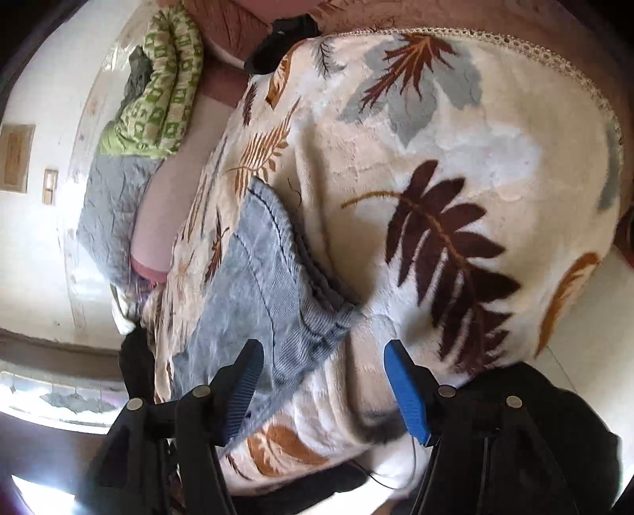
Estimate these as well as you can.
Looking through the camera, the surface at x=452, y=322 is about 10 cm away.
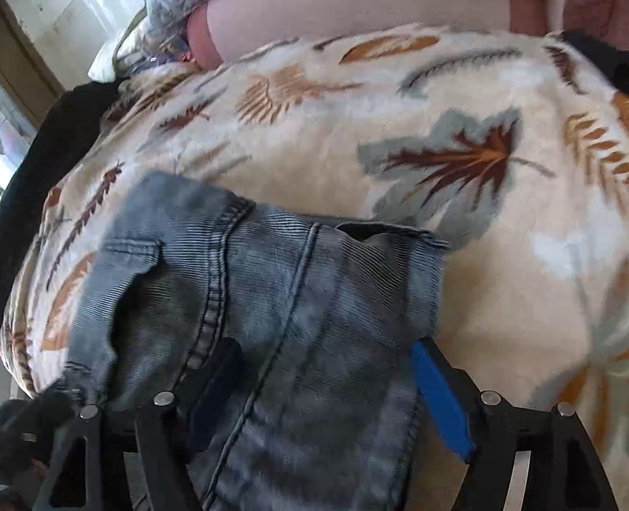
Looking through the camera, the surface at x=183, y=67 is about 51 cm away.
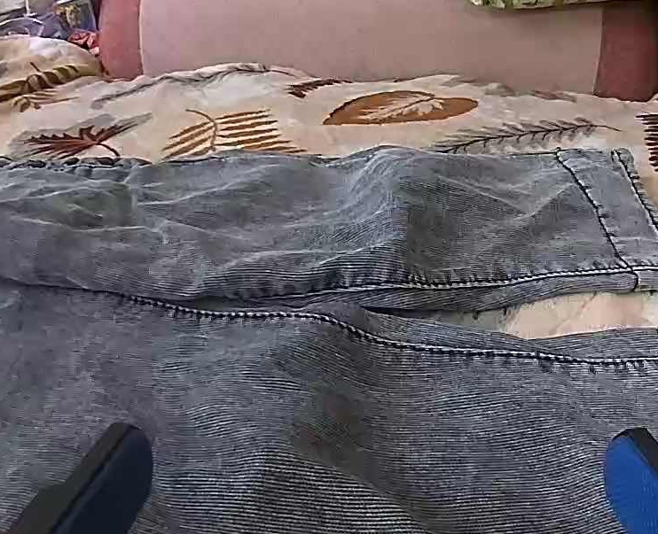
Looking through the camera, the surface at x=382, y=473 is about 18 cm away.
